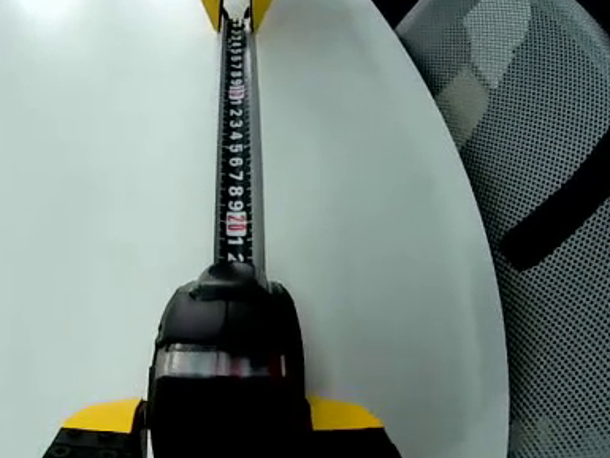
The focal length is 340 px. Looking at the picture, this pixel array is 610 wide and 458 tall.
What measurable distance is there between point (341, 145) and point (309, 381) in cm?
15.4

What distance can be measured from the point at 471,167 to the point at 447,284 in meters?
0.130

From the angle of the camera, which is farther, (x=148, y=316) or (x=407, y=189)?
(x=407, y=189)

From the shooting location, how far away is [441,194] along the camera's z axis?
22.9 cm

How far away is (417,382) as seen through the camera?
0.568 ft

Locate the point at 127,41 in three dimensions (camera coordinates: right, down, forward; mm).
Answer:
(-160, -188, 255)

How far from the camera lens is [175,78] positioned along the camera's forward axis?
0.777ft

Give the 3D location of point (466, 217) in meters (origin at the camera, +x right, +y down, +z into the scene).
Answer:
(0.119, -0.009, 0.225)

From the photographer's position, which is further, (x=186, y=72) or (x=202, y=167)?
(x=186, y=72)

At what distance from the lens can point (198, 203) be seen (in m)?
0.193

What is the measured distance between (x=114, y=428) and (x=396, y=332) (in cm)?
15.4

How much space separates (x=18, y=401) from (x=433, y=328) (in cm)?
25.3

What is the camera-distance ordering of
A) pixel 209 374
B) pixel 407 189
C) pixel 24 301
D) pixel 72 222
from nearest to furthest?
pixel 209 374 < pixel 24 301 < pixel 72 222 < pixel 407 189

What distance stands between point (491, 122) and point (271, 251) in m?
0.223

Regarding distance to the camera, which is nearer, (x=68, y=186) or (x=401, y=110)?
(x=68, y=186)

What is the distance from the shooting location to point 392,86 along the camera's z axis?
0.883ft

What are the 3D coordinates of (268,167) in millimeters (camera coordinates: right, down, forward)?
(-23, -40, 211)

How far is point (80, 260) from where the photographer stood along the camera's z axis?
0.540ft

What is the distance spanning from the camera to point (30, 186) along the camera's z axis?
0.178 metres

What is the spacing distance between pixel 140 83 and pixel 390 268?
234mm

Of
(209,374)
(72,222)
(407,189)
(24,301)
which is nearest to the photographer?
(209,374)

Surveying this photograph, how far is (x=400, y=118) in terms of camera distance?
25.3 centimetres

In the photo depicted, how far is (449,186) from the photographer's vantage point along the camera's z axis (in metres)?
0.233
